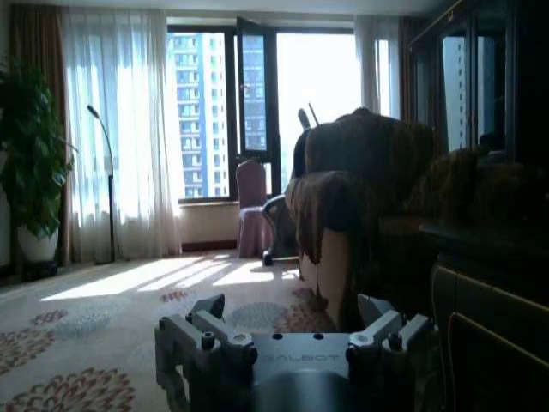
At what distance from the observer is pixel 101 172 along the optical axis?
138.00 inches

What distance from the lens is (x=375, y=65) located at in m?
3.859

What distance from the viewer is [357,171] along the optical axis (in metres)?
1.856

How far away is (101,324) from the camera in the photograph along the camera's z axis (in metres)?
1.757

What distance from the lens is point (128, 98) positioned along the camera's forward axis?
11.535 feet

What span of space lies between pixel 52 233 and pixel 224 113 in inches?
87.87

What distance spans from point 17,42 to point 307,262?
3809 millimetres

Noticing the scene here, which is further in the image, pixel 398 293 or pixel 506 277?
pixel 398 293

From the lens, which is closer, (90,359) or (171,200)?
(90,359)

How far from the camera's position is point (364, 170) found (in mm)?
1874

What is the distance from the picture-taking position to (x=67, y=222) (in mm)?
3363

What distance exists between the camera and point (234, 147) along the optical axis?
3906mm

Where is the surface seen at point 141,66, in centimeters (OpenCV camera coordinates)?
(-172.3, -137.9, 351.9)

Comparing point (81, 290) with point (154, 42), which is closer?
point (81, 290)

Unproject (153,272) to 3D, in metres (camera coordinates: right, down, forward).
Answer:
(-1.259, 0.468, 2.849)

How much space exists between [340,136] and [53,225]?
2.951 metres

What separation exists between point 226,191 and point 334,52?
2.138 m

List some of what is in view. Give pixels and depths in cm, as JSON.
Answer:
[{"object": "dark cabinet", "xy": [497, 257], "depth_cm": 69.7}]
